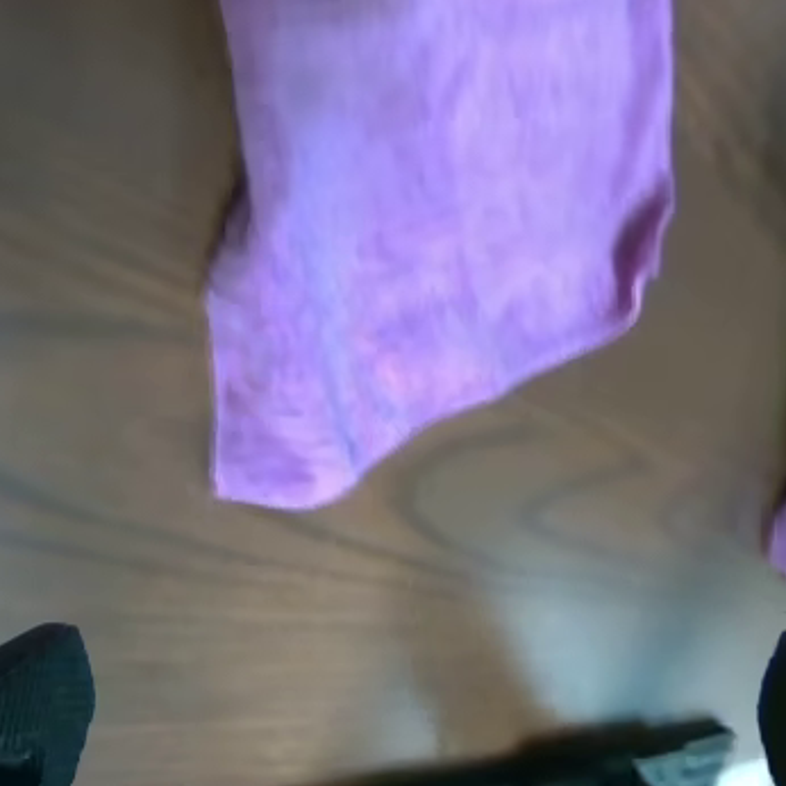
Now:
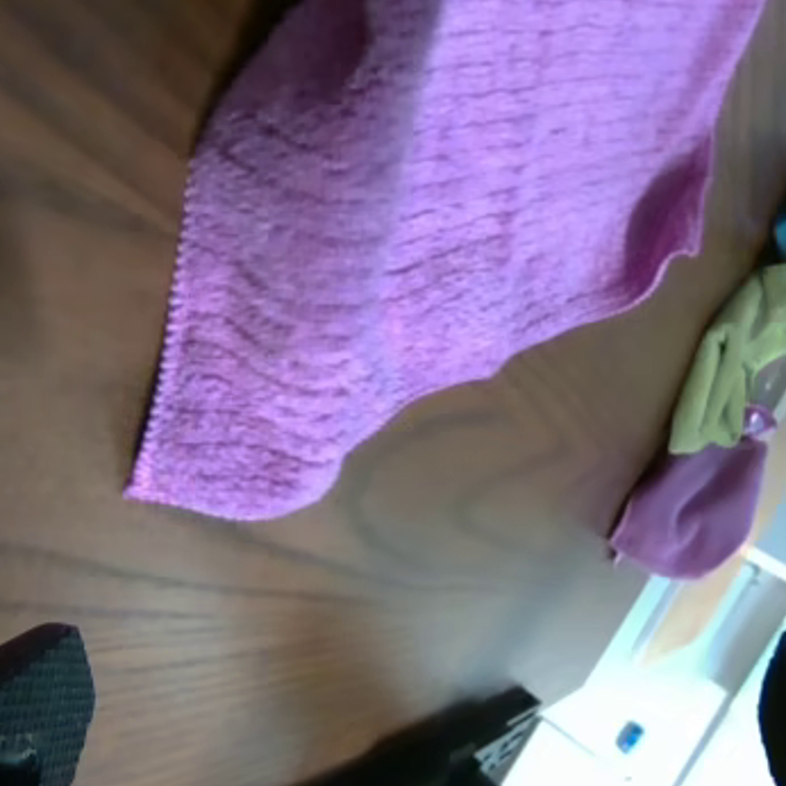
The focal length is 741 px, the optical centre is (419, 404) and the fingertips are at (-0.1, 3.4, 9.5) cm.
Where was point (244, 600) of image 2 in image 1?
[330, 582]
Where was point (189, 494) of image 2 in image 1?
[250, 490]
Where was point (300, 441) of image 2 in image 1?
[307, 447]
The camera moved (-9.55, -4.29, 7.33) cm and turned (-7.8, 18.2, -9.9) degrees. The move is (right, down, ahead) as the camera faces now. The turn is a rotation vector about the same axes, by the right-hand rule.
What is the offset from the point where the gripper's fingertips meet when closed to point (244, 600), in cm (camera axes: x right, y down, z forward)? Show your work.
Same point in image 1: (330, 582)
Lens distortion: small
With the camera's turn undone = (330, 582) rotated by (7.8, -18.2, 9.9) degrees = (55, 449)
Shift in x = 55 - 244 = -189 px
Pixels from centre = 55 - 419 = -364 px
Depth = (focal length * move right - pixels from centre * move ahead) / shift = (741 * (-9.55) - (-364) * 7.33) / (-189) = (-7076.55 - (-2668.12)) / (-189) = -4408.43 / (-189) = 23.3 cm
Right of the camera = (x - centre x) * depth / focal length = (244 - 419) * 23.3 / 741 = -5.5 cm
Down from the camera = (y - centre y) * depth / focal length = (600 - 404) * 23.3 / 741 = 6.2 cm
Offset = (right, down, depth) - fingertips = (-5.5, 6.2, 23.3) - (-0.1, 3.4, 9.5) = (-5.4, 2.8, 13.8) cm
If I closed now, would that point be between the fingertips? no
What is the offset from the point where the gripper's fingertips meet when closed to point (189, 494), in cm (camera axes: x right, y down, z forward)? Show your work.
Same point in image 1: (250, 490)
Lens distortion: small
With the camera's turn undone = (250, 490) rotated by (7.8, -18.2, 9.9) degrees = (-30, 337)
Shift in x = -30 - 189 = -219 px
Pixels from centre = -30 - 419 = -449 px
Depth = (focal length * move right - pixels from centre * move ahead) / shift = (741 * (-9.55) - (-449) * 7.33) / (-219) = (-7076.55 - (-3291.17)) / (-219) = -3785.38 / (-219) = 17.3 cm
Right of the camera = (x - centre x) * depth / focal length = (189 - 419) * 17.3 / 741 = -5.4 cm
Down from the camera = (y - centre y) * depth / focal length = (494 - 404) * 17.3 / 741 = 2.1 cm
Offset = (right, down, depth) - fingertips = (-5.4, 2.1, 17.3) - (-0.1, 3.4, 9.5) = (-5.3, -1.3, 7.8) cm
If I closed now, would that point be between the fingertips? no
